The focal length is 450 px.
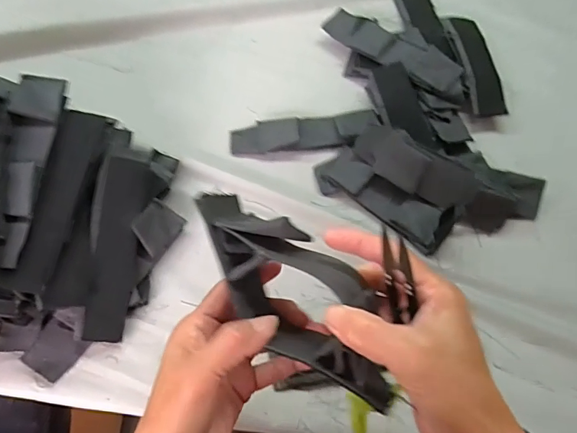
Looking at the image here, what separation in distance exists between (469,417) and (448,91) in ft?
1.327

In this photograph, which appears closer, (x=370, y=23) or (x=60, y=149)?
(x=60, y=149)

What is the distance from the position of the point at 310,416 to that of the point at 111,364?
20.0 cm

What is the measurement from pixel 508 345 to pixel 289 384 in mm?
215

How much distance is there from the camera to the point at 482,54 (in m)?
0.577

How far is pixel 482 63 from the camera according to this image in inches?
22.37

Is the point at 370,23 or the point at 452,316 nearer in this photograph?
the point at 452,316

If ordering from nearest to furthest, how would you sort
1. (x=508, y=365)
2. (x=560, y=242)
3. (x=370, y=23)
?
(x=508, y=365) < (x=560, y=242) < (x=370, y=23)

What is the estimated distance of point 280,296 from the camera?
12.80 inches

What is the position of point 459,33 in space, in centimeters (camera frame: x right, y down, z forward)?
(23.3, -25.0, 60.0)

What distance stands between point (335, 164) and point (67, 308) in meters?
0.316

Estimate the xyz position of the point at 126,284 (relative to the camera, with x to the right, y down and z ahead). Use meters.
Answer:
(-0.161, 0.068, 0.462)

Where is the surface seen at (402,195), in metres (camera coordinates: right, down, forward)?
(0.127, -0.023, 0.492)

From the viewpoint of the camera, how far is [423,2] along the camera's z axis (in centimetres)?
64.9

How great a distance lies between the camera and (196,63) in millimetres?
642

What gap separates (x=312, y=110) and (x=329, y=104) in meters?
0.025

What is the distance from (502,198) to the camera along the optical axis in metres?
0.461

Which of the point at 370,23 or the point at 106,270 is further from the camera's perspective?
the point at 370,23

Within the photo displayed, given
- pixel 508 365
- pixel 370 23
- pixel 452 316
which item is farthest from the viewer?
pixel 370 23

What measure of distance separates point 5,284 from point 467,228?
0.460 meters

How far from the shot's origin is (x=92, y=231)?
0.462 m

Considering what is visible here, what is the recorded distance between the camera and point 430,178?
1.563ft

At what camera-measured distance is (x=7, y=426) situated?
0.804 metres
